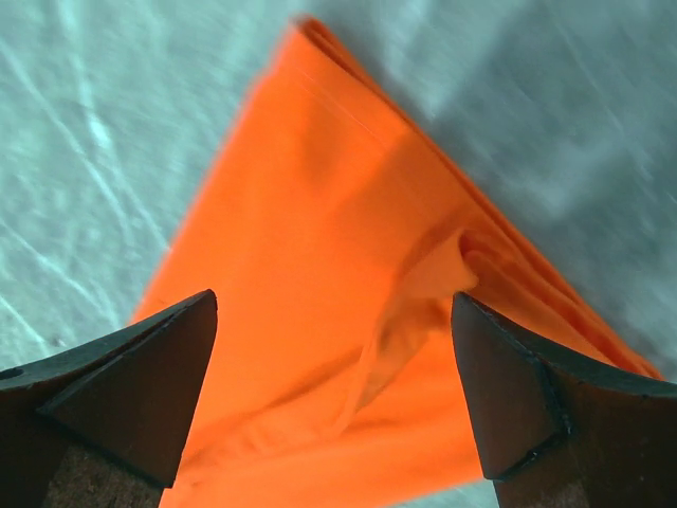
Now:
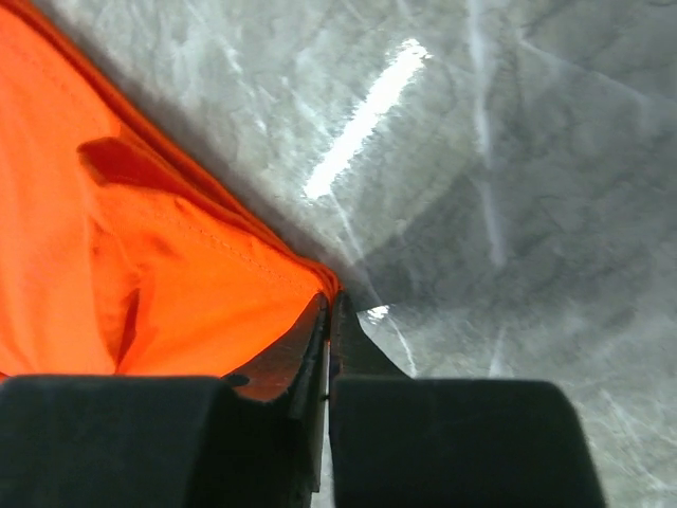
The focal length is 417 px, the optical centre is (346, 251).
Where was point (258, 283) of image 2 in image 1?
hidden
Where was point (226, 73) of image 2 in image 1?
[627, 177]
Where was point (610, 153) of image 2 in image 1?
out of view
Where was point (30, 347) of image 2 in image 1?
hidden
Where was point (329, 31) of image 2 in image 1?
out of view
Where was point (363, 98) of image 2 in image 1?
out of view
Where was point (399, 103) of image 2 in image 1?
out of view
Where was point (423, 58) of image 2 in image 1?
out of view
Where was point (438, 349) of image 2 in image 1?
out of view
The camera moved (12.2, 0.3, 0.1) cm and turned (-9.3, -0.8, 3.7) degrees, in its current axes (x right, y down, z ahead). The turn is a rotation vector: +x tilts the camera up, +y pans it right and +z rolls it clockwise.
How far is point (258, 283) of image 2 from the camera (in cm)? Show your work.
In image 1: hidden, so can't triangulate
Depth by eye ≈ 15.4 cm
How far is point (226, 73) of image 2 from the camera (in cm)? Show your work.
In image 1: (627, 177)
Lens distortion: small
Corrected for the turn = (627, 177) rotated by (9.3, 0.8, -3.7) degrees = (641, 84)
Shift in x = 641 - 226 = 415 px
Pixels from centre = 641 - 346 = 295 px
Depth = (focal length · move right - pixels from centre · move ahead) / shift = (417 · 12.2 - 295 · 0.1) / 415 = (5087.4 - 29.5) / 415 = 5057.9 / 415 = 12.2 cm
